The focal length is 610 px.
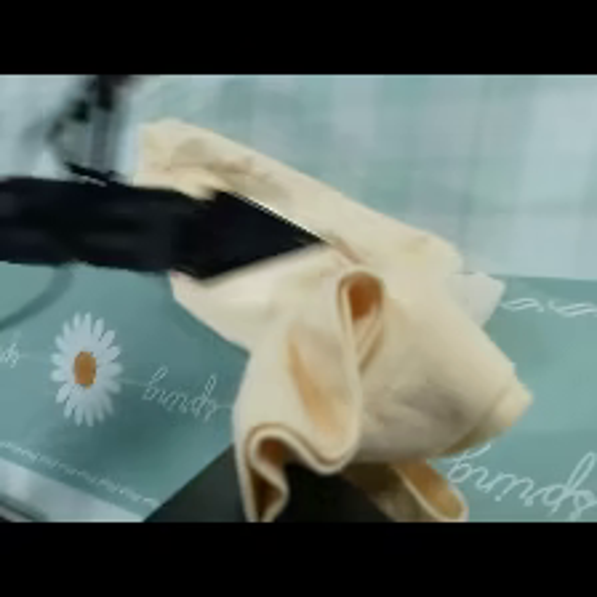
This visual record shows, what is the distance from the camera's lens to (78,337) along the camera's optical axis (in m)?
0.673

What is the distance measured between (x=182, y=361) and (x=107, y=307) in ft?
0.388

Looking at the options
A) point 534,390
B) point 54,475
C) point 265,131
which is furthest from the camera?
point 54,475

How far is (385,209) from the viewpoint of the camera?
460mm

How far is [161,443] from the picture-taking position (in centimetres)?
59.9

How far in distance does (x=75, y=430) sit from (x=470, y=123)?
1.614 ft

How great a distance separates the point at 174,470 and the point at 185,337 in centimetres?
12.9

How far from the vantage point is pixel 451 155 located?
1.412 feet

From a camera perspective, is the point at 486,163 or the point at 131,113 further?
the point at 131,113

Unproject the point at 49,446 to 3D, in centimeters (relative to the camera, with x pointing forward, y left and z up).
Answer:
(69.2, 23.7, -12.9)

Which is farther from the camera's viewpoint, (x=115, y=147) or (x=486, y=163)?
(x=115, y=147)

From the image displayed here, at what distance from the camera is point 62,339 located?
2.264 ft

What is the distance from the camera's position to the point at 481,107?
0.418 m

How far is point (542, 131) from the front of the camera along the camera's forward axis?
0.396 metres

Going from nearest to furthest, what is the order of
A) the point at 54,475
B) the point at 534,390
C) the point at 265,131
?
the point at 534,390 → the point at 265,131 → the point at 54,475

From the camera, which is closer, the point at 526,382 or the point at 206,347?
the point at 526,382

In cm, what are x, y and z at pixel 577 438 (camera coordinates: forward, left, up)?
(38.6, -20.0, -6.7)

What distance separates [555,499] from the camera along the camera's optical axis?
392 millimetres

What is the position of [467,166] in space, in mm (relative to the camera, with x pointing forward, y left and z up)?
(424, -144, 115)

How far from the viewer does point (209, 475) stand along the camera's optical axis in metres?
0.156

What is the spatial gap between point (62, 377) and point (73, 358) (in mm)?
29

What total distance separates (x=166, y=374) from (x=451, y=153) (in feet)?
1.071

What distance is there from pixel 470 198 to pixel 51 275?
473 mm
